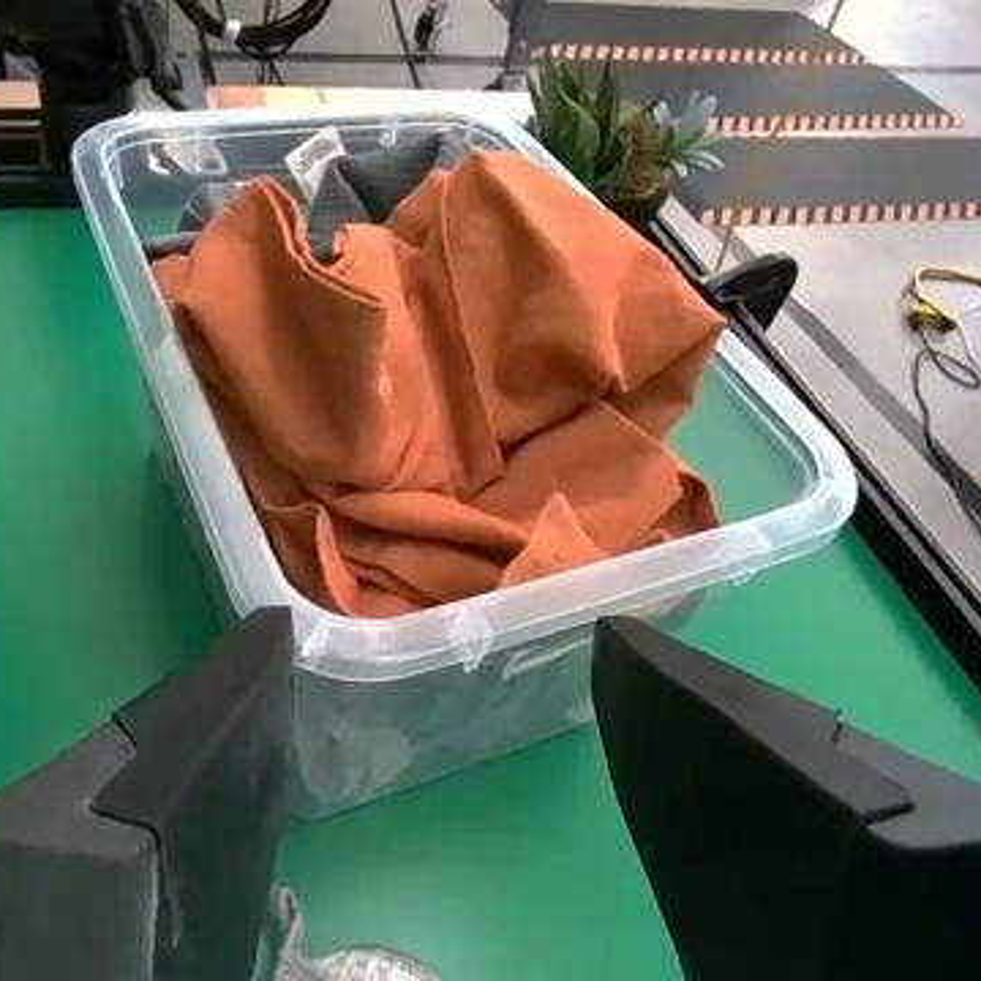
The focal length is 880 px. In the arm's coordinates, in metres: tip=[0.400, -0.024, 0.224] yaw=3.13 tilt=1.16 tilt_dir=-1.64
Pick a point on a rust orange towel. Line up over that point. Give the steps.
Rust orange towel: pixel (434, 355)
Spot straight below the gripper: below the picture
Offset right in the picture ≈ 0.023 m
Offset up in the picture ≈ 0.183 m
Picture right, in the arm's axes = (cos(yaw), sin(yaw)) = (cos(3.13), sin(3.13)) = (-1.000, 0.012)
Picture up, in the arm's axes = (-sin(yaw), cos(yaw)) = (-0.012, -1.000)
Move = offset right × picture right + offset up × picture up = 0.023 × (-1.000, 0.012) + 0.183 × (-0.012, -1.000) = (-0.025, -0.183) m
Target = tip + move = (0.400, -0.024) + (-0.025, -0.183) = (0.375, -0.207) m
Length of the move = √((-0.025)² + (-0.183)²) = 0.185 m
Lined up before the move (within 0.02 m)? 0.185 ≥ 0.02, so no
